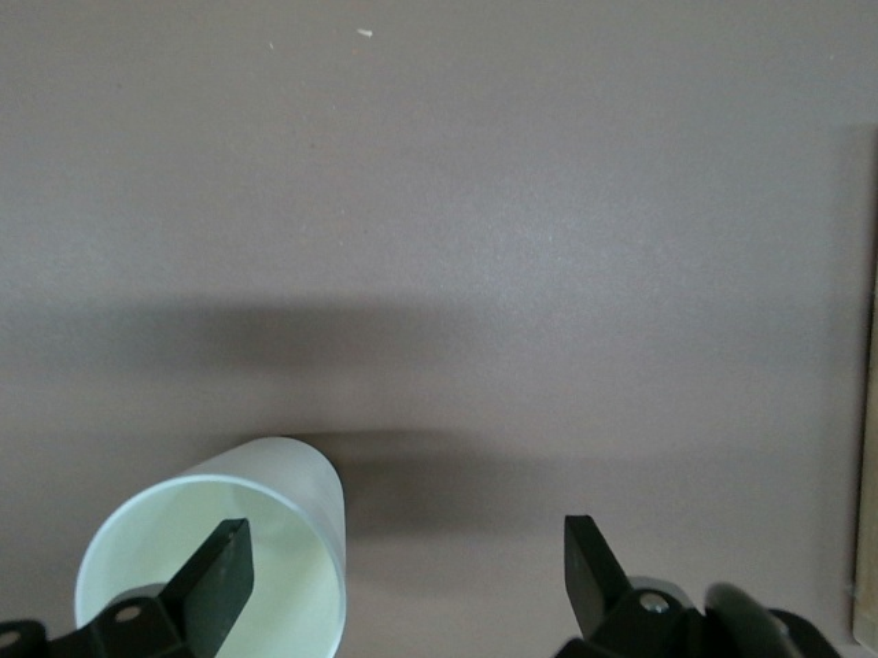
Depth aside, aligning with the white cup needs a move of 3.9 centimetres to the left and 1.5 centimetres up.
